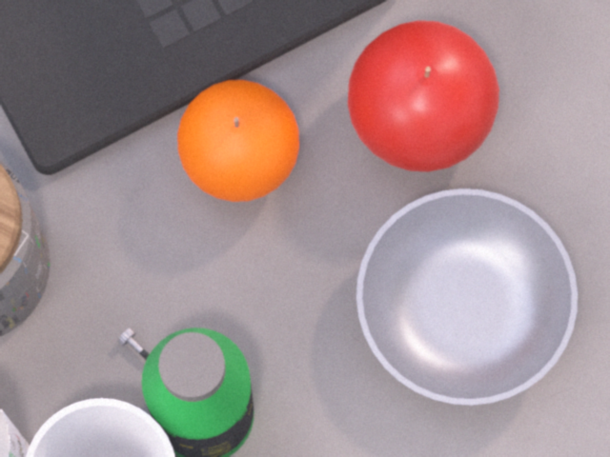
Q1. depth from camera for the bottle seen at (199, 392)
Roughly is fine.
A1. Approx. 40 in

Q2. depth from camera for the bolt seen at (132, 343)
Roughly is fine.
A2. Approx. 46 in

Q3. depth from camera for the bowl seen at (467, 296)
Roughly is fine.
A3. Approx. 46 in

